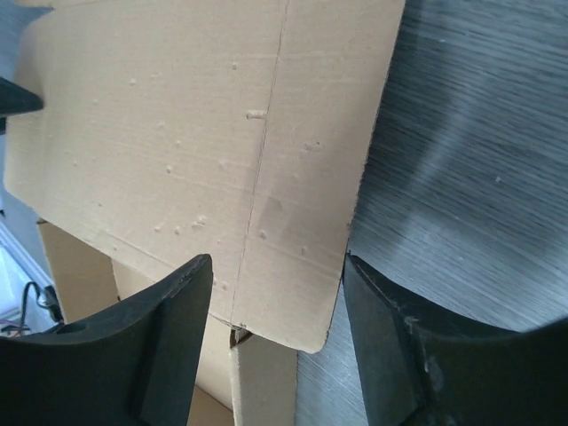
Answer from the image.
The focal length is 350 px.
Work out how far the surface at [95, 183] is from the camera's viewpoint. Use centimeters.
25.9 centimeters
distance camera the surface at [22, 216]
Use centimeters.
56.0 centimeters
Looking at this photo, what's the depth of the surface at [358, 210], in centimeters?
18.7 centimeters
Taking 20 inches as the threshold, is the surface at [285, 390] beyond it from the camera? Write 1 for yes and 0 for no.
0
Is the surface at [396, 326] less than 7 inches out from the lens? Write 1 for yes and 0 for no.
1
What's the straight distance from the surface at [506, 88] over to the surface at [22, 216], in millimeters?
663 millimeters
